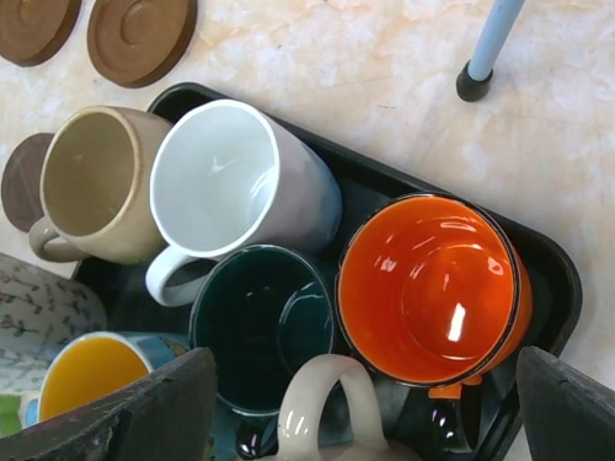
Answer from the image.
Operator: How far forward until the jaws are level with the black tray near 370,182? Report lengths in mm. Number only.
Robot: 191
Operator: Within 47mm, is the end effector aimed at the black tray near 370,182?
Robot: no
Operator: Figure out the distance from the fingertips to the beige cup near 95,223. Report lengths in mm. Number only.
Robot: 268
